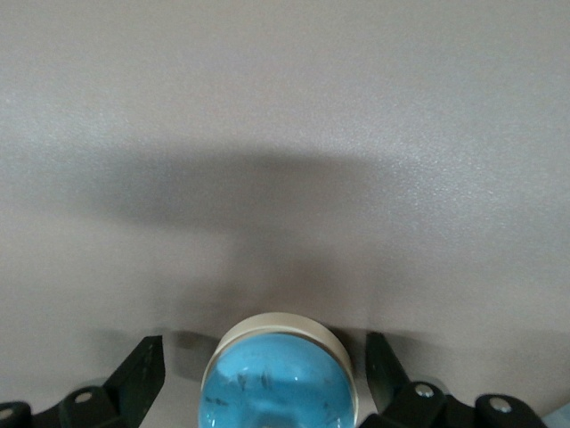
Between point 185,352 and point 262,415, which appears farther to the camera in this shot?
point 185,352

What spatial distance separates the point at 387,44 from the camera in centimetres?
13.0

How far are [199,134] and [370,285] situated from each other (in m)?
0.093

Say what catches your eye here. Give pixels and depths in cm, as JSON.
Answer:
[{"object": "blue dome bell", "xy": [272, 381], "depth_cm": 11.7}]

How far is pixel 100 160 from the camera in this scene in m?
0.145

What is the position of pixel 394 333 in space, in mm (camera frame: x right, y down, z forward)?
(44, 48, 141)

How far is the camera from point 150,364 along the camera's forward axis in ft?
0.443

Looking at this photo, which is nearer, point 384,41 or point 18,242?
point 384,41

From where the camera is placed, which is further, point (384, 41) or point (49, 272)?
point (49, 272)

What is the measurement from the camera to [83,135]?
14.4 cm

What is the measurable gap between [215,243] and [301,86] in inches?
2.84

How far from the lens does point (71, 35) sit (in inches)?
5.53

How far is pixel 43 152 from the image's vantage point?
0.147 meters

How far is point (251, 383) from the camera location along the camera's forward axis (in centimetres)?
11.7

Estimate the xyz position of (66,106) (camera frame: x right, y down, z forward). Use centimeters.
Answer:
(-9.3, -4.6, 14.4)

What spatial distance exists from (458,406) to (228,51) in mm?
147

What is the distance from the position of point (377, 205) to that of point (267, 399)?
0.081m

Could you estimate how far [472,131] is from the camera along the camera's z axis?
13.0 cm
